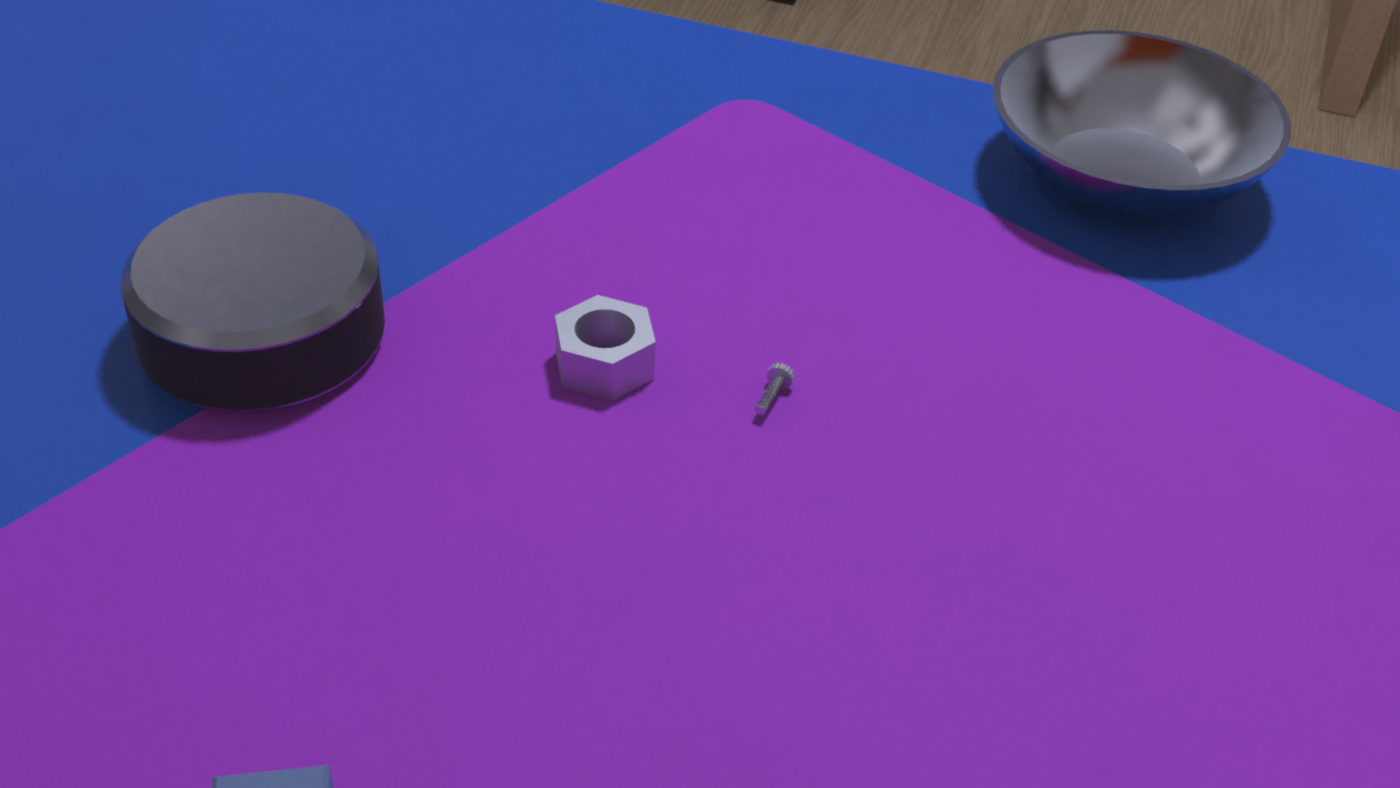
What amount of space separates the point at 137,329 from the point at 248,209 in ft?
0.204

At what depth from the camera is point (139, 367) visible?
568 millimetres

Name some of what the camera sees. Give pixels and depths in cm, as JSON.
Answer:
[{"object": "nut", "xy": [605, 363], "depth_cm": 55.4}, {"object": "can", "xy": [254, 301], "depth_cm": 54.1}]

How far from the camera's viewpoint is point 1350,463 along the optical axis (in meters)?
0.555

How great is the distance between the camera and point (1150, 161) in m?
0.680

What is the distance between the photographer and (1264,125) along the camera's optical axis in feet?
2.170

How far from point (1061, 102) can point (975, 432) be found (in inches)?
7.88

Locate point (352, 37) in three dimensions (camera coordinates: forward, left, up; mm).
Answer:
(736, 155, 159)

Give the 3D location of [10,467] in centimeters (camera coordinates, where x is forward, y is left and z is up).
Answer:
(53.0, 22.1, -2.4)

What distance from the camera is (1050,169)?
2.064ft

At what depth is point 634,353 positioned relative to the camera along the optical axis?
0.558 meters

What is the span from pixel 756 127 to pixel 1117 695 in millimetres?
309

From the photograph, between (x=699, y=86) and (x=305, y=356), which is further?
(x=699, y=86)

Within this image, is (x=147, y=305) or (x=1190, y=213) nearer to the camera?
(x=147, y=305)

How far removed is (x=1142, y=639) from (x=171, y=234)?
1.134 ft

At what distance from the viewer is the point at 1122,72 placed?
69.9cm

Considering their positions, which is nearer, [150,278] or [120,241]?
[150,278]

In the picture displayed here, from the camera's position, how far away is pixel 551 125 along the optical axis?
0.690 meters
